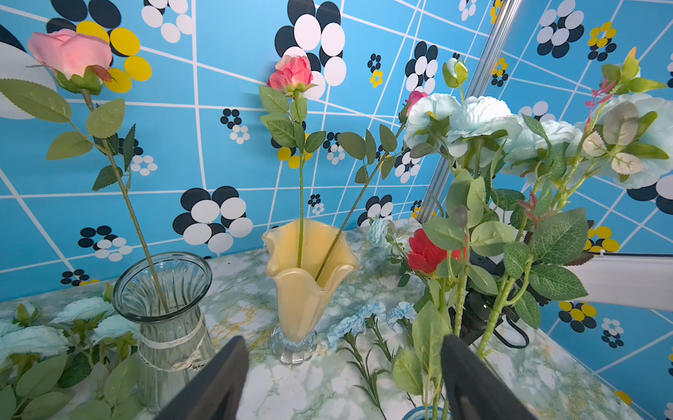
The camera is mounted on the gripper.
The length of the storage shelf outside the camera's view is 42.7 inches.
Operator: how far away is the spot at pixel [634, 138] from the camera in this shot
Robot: 22.3 centimetres
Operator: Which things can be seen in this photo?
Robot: Pink, red and pale blue flowers, green leaves, a clear glass vase, a cream vase, a marble-patterned surface, patterned blue walls and two dark gripper fingers.
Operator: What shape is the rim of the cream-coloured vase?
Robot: Wavy and flared, like petals
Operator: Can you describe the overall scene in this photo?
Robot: Artificial-looking flowers stand in vases on a marble-patterned surface, with more pale blue blooms lying at the left. Behind them are bright blue walls with white lines and clusters of black, white and yellow ovals. Two dark gripper fingers reach in from the bottom edge.
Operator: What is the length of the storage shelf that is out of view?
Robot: 42.7 inches
